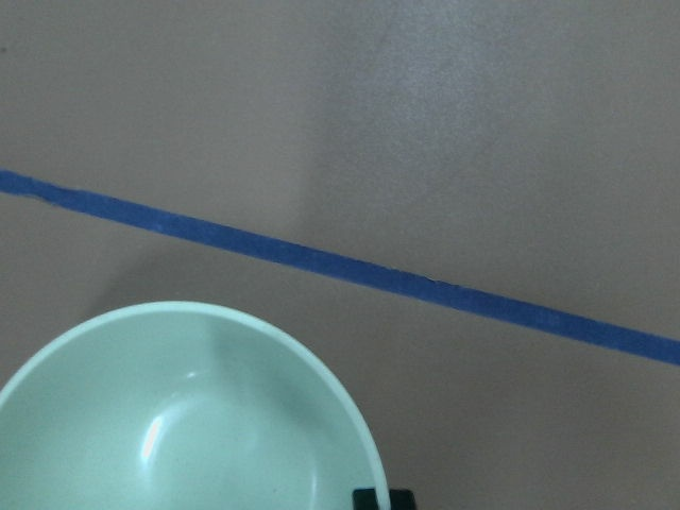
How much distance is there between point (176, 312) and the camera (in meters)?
0.17

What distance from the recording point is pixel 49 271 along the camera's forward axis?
205 millimetres

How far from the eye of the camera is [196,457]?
18.9 centimetres

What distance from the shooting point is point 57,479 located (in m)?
0.17

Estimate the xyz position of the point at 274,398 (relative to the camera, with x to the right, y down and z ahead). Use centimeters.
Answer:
(-2.5, 5.5, 18.5)

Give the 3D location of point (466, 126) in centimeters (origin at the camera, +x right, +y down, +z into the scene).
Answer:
(5.3, -5.3, 20.6)

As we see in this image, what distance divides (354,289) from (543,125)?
0.10m

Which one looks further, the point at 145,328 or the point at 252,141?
the point at 252,141

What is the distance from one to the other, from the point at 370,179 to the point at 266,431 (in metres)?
0.11

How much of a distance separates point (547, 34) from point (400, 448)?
184 millimetres

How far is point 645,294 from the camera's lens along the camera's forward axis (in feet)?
0.65

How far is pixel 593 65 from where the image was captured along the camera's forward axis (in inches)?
8.18

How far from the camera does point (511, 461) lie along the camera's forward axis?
0.19 meters

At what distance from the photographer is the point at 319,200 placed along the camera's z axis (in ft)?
0.67

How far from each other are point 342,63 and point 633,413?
18.6cm

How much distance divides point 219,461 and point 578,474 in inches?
5.52

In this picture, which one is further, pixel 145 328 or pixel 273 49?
pixel 273 49

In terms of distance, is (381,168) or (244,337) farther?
(381,168)

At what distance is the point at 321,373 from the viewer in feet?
0.56

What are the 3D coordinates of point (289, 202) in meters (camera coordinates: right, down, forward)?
(-0.022, -0.021, 0.205)

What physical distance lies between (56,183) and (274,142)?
94 mm
